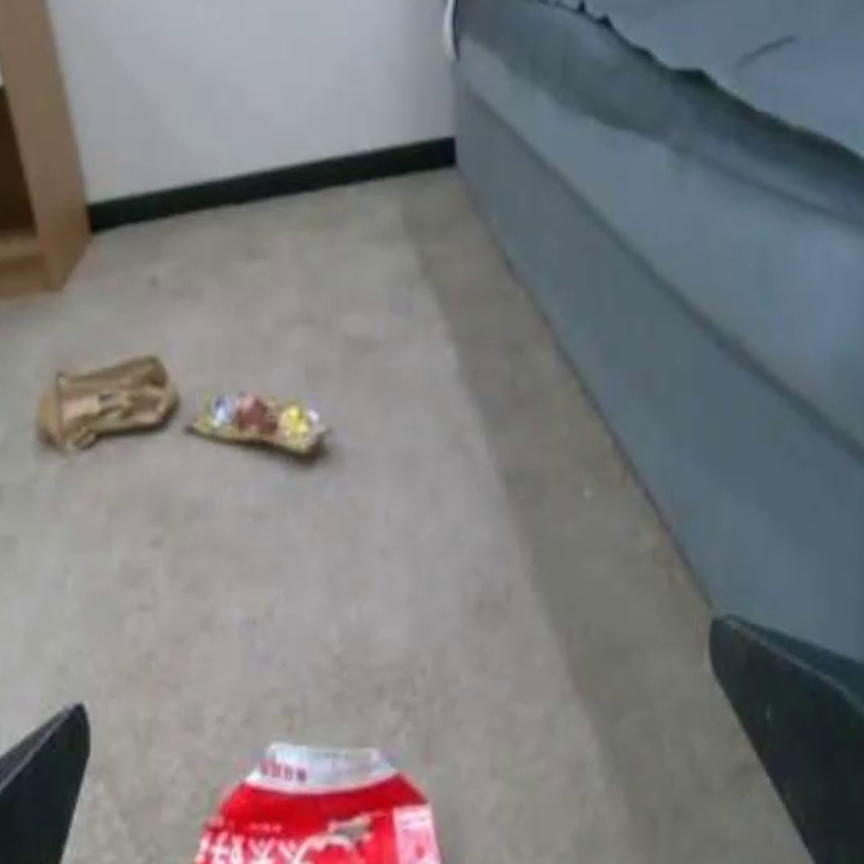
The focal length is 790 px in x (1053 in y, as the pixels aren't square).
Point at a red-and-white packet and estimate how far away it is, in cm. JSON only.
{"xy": [317, 858], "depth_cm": 48.6}
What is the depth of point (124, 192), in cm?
170.4
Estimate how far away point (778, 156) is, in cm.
42.0
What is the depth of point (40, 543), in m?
0.826
